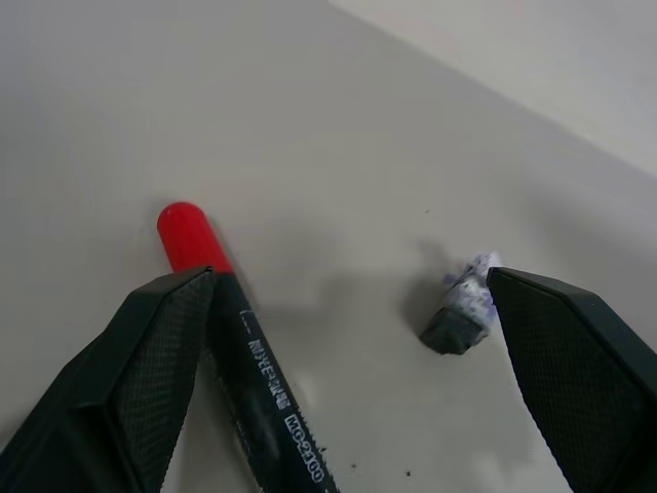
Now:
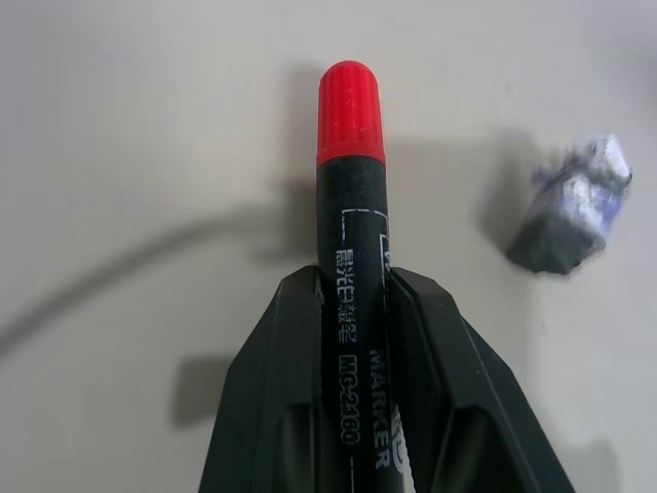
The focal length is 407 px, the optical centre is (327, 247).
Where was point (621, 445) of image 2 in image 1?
out of view
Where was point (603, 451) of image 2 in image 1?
out of view
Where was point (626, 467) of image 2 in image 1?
out of view
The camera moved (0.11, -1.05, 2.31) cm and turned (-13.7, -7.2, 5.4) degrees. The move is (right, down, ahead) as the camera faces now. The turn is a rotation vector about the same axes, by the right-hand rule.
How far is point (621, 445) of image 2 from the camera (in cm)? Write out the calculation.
Match in image 1: out of view, so can't triangulate
Estimated depth ≈ 10.6 cm
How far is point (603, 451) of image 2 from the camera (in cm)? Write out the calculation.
Match in image 1: out of view, so can't triangulate
Estimated depth ≈ 10.5 cm
